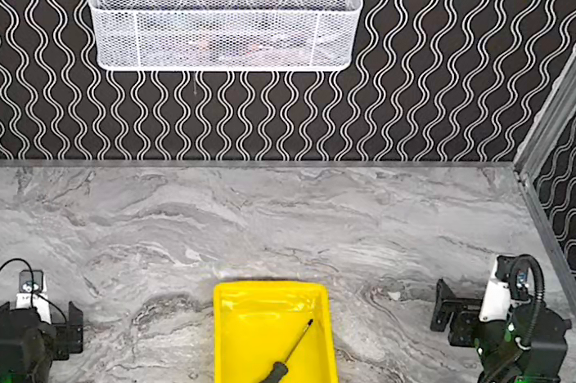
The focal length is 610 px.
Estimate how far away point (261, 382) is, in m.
0.917
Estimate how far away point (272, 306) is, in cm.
101.3
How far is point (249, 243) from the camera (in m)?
1.102
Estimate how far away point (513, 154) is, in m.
1.248
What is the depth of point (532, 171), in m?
1.245
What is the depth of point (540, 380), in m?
0.692
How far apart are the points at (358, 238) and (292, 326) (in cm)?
23.4
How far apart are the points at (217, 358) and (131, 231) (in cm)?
34.1
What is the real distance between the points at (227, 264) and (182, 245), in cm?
9.0
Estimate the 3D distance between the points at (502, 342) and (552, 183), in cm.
61.7
